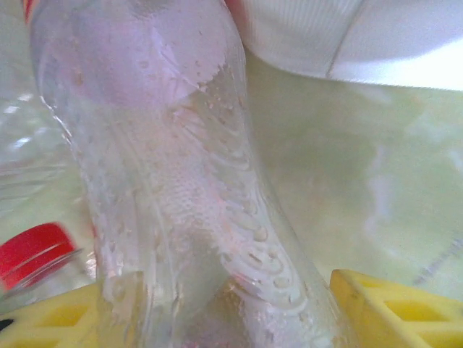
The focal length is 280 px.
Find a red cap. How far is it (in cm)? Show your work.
Location: (34, 254)
Edges: (19, 234), (45, 276)
Size in pixels = √((45 − 19)² + (276 − 234)²) = 49 px
Real size ≈ 2.1 cm
Depth = focal length × real size ÷ size in pixels = 280 × 2.1 ÷ 49 = 12.0 cm
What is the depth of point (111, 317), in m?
0.068
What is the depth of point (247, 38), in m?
0.119
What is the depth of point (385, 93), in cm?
12.0
